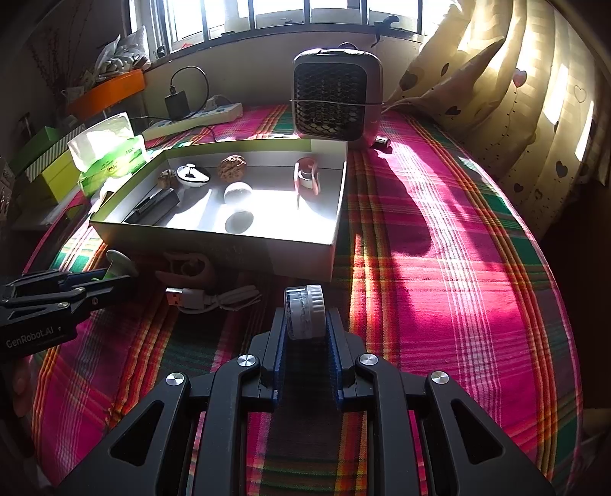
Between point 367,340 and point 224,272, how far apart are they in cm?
10.6

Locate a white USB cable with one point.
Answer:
[214,298]

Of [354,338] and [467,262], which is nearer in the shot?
[354,338]

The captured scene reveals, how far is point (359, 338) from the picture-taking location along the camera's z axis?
94 mm

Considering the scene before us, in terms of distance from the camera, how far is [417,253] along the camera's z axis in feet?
0.531

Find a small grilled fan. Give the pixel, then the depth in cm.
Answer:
[336, 101], 22.7 cm

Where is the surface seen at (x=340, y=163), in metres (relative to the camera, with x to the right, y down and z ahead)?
(0.038, -0.097, 0.230)

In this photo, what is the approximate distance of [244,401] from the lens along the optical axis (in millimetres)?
64

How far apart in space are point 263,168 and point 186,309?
17.4cm

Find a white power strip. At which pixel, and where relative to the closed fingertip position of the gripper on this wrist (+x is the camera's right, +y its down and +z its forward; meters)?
[199, 116], offset (-0.222, -0.330, 0.268)

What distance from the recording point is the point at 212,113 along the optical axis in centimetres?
39.4

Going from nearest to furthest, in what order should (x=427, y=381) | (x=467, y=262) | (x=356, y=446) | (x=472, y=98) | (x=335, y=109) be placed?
(x=427, y=381)
(x=356, y=446)
(x=467, y=262)
(x=335, y=109)
(x=472, y=98)

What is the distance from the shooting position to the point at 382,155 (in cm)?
26.9

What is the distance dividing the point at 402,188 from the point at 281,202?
123 mm

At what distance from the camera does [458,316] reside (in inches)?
4.98

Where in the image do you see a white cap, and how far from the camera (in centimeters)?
[304, 312], 10.6 centimeters

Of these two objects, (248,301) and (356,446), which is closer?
(356,446)

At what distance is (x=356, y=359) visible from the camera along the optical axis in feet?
0.259

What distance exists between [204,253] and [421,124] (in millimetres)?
467

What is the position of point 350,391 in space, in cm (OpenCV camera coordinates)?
(1.5, 4.5, 6.8)

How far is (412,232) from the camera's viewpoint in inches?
6.94
